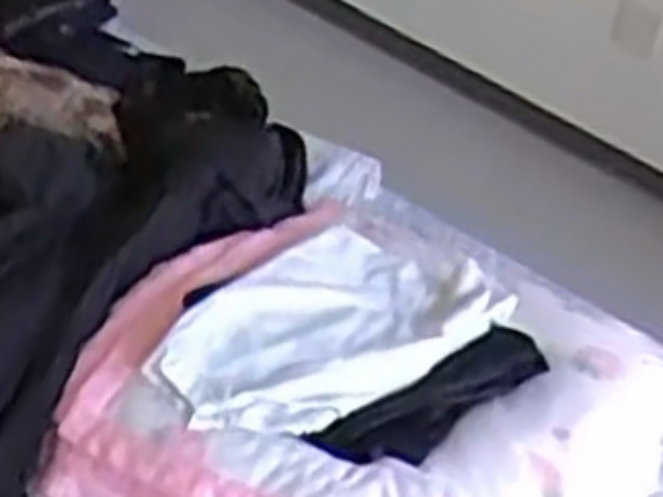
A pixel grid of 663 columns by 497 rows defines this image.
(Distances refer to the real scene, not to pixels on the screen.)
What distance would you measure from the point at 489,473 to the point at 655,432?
0.305 meters

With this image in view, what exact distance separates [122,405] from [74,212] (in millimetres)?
243

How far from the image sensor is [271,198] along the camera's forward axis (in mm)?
1592

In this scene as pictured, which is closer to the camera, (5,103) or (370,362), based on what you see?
(370,362)

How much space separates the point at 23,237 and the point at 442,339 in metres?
0.429

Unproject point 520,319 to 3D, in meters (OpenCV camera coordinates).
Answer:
(0.185, 0.070, 1.392)

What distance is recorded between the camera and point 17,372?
1248mm

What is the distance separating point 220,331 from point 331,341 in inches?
3.97

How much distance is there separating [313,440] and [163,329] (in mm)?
187

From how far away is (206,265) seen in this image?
4.540 feet

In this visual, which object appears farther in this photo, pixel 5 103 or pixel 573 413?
pixel 5 103

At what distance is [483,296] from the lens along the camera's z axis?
4.533 feet

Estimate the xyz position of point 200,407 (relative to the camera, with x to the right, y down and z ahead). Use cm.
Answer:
(-11.4, 13.8, 122.3)

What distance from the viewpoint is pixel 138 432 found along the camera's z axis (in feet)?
4.068

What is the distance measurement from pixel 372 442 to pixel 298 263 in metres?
0.254

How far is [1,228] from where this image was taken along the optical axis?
1.408 metres

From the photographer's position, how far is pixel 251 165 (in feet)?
5.220

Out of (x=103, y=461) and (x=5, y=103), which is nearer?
(x=103, y=461)

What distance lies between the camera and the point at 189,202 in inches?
59.74

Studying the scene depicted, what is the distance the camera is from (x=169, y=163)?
1514 millimetres

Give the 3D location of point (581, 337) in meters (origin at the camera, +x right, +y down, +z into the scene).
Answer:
(0.248, 0.089, 1.406)
